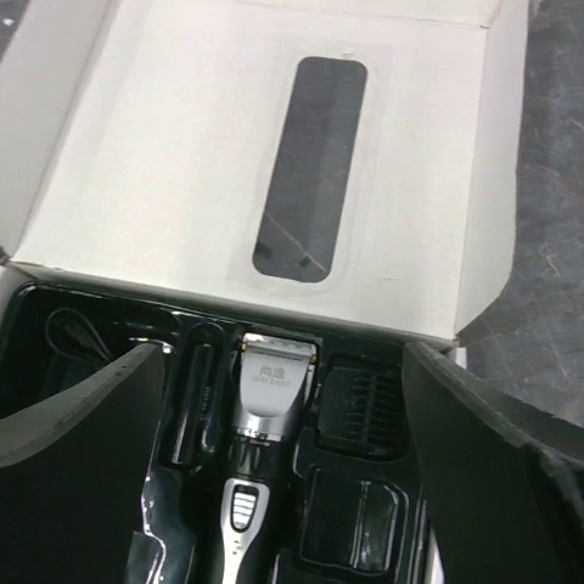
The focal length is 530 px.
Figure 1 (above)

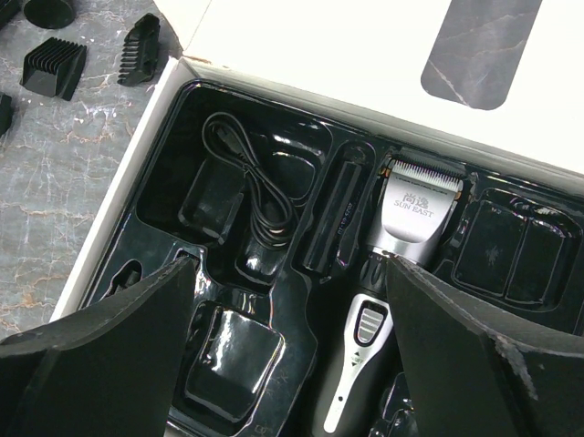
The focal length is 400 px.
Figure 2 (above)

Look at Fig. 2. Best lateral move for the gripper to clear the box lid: left.
